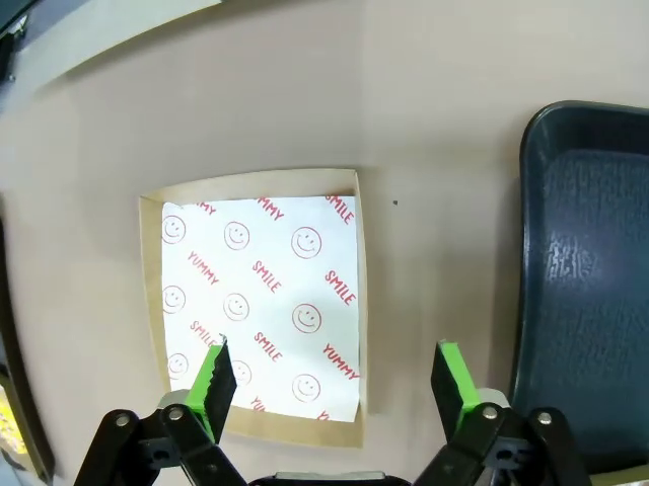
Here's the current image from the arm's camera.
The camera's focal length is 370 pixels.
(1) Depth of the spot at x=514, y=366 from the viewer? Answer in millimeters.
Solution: 152 millimeters
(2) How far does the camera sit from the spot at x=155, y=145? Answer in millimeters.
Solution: 227 millimeters
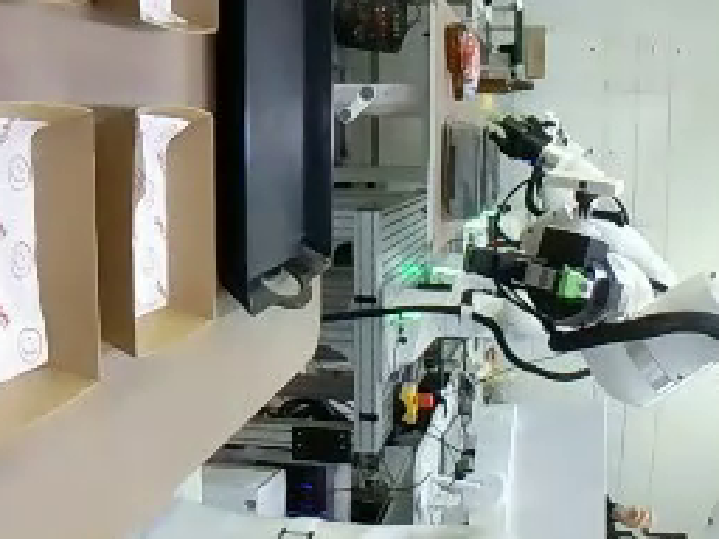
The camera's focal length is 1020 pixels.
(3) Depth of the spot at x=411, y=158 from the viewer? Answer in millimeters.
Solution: 2580 millimeters
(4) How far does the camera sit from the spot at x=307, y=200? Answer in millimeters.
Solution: 1023 millimeters
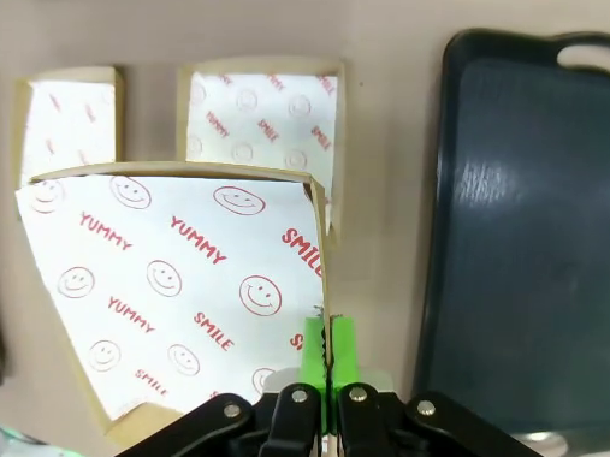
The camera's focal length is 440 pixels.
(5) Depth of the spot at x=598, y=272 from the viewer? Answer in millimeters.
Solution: 333 millimeters
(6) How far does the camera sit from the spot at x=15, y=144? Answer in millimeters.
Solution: 388 millimeters
